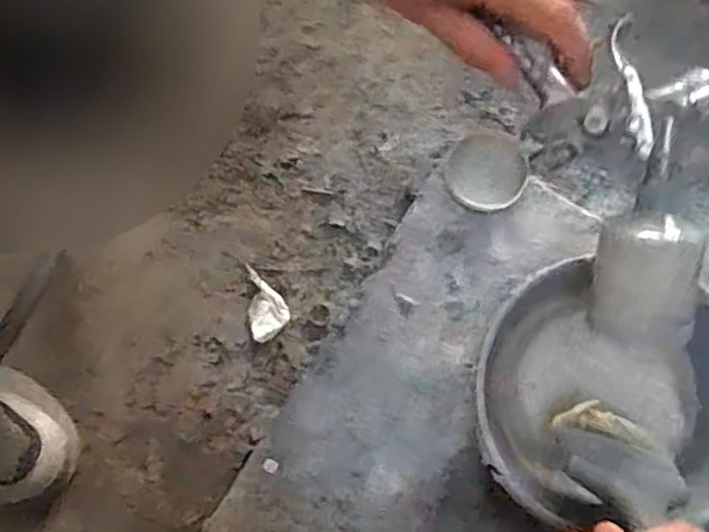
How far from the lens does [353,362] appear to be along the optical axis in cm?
51.6

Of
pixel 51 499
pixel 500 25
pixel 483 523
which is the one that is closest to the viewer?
pixel 500 25

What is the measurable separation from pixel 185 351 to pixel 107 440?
90mm

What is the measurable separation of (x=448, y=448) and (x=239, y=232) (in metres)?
0.251

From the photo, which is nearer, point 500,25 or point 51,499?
point 500,25

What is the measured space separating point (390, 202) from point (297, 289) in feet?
0.349

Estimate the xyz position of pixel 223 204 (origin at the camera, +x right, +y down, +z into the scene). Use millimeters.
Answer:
(-112, -52, 615)

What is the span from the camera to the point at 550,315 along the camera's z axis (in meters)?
0.497

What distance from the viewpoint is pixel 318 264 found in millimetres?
601

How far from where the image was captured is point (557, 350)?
1.627ft

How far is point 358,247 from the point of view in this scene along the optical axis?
60.2 centimetres

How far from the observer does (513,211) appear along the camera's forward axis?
1.741 feet

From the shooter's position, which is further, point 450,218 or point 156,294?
point 156,294

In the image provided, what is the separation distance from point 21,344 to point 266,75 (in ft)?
0.997

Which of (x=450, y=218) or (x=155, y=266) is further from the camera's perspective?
(x=155, y=266)

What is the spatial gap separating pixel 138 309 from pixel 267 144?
17.7 cm

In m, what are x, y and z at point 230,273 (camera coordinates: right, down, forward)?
(-0.103, 0.006, 0.597)

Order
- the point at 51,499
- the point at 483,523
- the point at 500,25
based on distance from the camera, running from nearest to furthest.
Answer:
the point at 500,25 → the point at 483,523 → the point at 51,499

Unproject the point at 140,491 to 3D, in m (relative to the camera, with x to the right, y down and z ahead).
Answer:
(-0.167, 0.176, 0.563)

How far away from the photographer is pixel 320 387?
513 millimetres

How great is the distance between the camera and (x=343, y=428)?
507 millimetres

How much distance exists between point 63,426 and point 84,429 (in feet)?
0.068

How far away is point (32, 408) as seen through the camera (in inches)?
21.10
